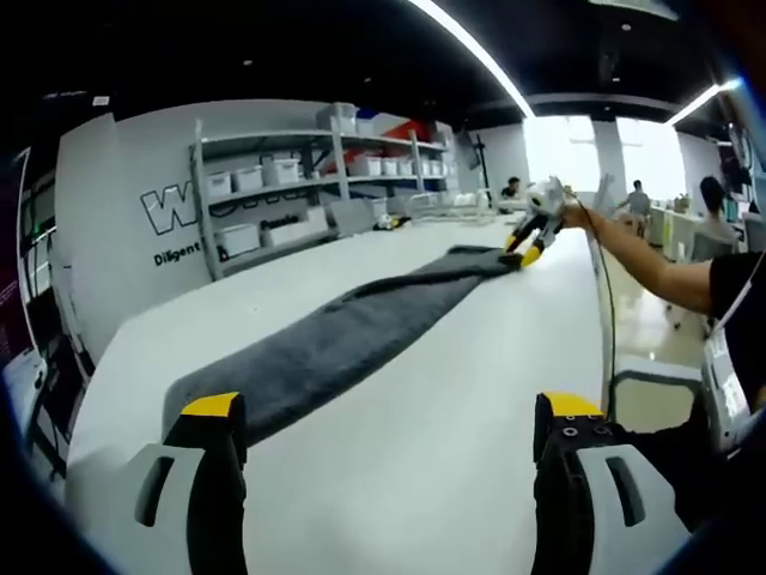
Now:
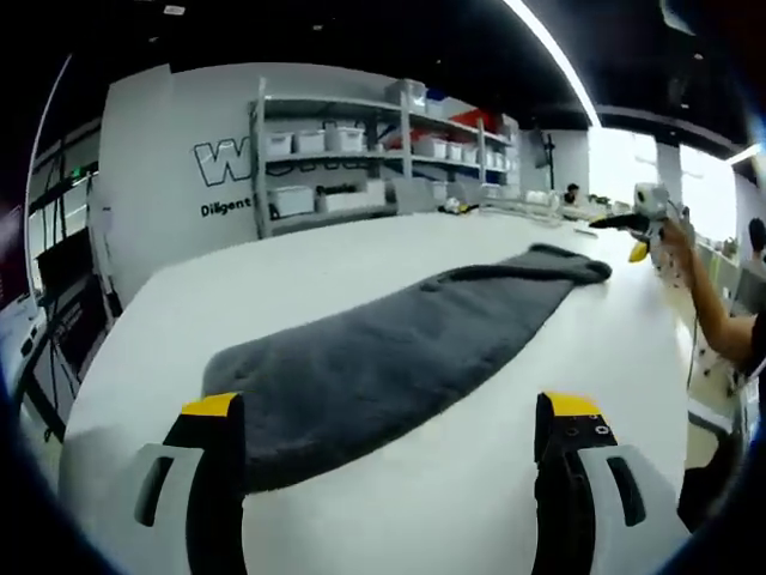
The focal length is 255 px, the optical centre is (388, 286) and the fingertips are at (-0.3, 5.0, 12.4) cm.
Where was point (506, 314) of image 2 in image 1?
[392, 321]
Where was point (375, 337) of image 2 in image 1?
[285, 355]
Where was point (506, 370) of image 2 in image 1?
[387, 368]
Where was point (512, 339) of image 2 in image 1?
[401, 340]
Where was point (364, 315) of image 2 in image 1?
[281, 338]
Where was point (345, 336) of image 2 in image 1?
[263, 357]
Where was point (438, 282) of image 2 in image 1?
[342, 301]
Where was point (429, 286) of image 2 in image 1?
[331, 307]
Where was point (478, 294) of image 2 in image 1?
[373, 306]
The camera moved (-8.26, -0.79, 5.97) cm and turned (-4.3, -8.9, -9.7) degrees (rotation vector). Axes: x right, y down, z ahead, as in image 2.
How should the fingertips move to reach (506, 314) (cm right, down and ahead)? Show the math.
In image 1: (392, 321)
Lens distortion: too large to triangulate
Depth ≈ 28.8 cm
Right of the camera ≈ 14.6 cm
Down from the camera ≈ 3.5 cm
Offset = (right, down, depth) - fingertips = (14.6, 3.5, 28.8) - (-0.3, 5.0, 12.4) = (14.9, -1.5, 16.4) cm
Between the fingers? no
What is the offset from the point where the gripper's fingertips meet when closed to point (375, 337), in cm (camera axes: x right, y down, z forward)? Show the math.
In image 1: (285, 355)
Lens distortion: too large to triangulate
Depth ≈ 26.4 cm
Right of the camera = (x - centre x) · depth / focal length = (375 - 388) · 26.4 / 255 = -1.3 cm
Down from the camera = (y - centre y) · depth / focal length = (337 - 286) · 26.4 / 255 = 5.3 cm
Offset = (right, down, depth) - fingertips = (-1.3, 5.3, 26.4) - (-0.3, 5.0, 12.4) = (-1.0, 0.3, 14.0) cm
Between the fingers? no
